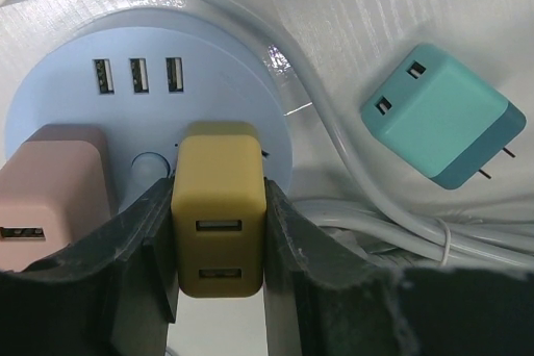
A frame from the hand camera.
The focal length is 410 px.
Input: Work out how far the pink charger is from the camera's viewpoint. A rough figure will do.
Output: 11 centimetres
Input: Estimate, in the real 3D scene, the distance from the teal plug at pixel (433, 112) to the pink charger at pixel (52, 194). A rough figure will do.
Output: 13 centimetres
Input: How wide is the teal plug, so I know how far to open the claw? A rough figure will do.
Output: 5 centimetres
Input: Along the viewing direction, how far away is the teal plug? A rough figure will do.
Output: 15 centimetres
